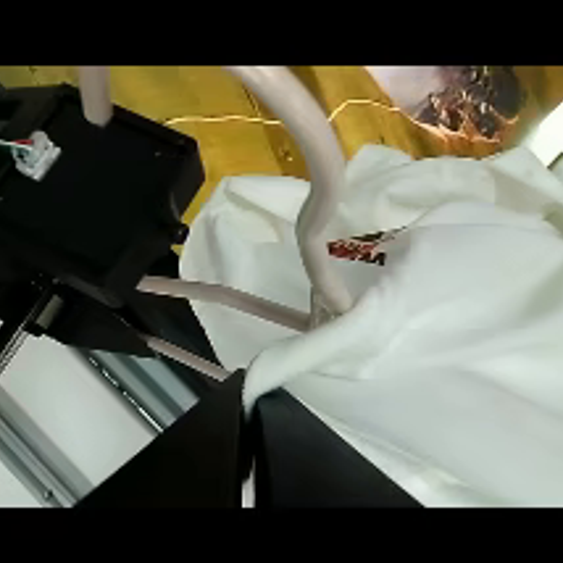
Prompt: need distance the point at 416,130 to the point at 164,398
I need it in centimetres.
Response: 27.5

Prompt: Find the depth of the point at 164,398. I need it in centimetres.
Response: 46.7

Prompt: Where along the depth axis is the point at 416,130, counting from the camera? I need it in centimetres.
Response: 44.4

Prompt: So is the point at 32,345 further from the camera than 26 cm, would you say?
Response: yes

